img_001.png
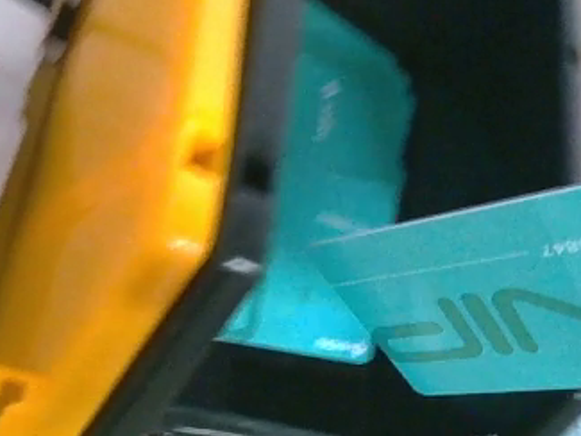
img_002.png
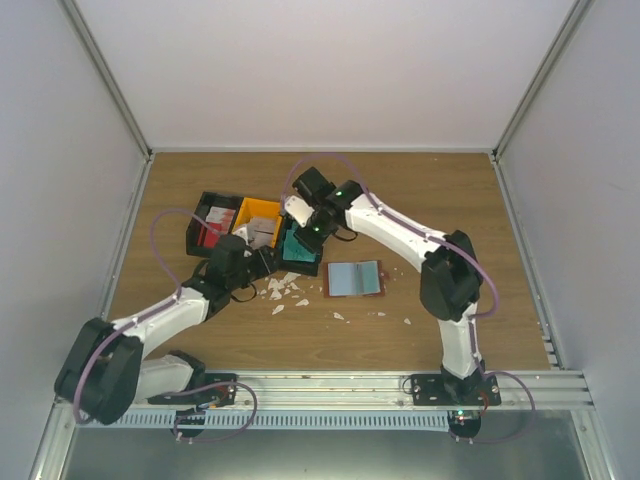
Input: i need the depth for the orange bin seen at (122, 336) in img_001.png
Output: 4.6 in from the camera.
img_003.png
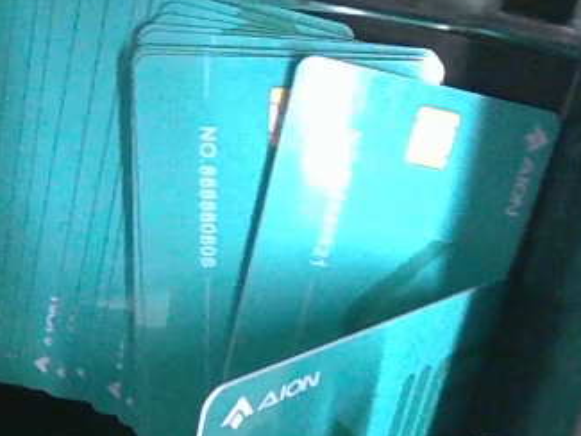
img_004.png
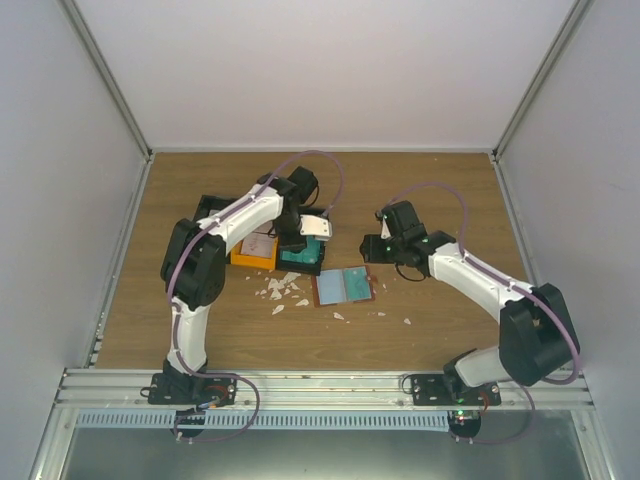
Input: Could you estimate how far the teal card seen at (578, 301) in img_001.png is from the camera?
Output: It's roughly 5.1 in from the lens.
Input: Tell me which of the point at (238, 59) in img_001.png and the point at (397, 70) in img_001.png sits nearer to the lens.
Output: That would be the point at (238, 59) in img_001.png.
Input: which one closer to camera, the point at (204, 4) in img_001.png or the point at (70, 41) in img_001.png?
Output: The nearer one is the point at (204, 4) in img_001.png.
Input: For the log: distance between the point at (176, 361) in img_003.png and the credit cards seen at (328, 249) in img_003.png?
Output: They're about 1.5 in apart.
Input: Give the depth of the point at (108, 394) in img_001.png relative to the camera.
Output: Its depth is about 4.8 in.
